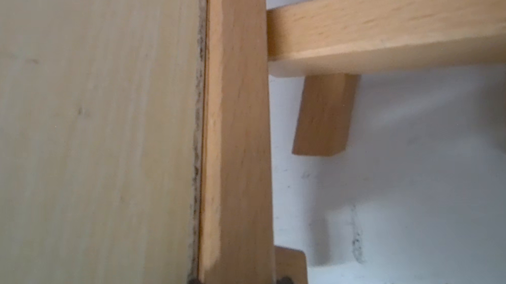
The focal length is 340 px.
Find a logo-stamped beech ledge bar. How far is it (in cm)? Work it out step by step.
Position in the image: (238, 64)
Edges: (204, 102), (268, 103)
Size in the image = sqrt((268 - 204)^2 + (103 - 102)^2) = 64 px
Actual size: about 2.0 cm
Distance from the camera = focal length * actual size / size in the image = 340 * 2.0 / 64 = 10.6 cm
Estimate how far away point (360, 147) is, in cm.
14.6
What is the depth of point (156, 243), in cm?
9.5
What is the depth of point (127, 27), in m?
0.11
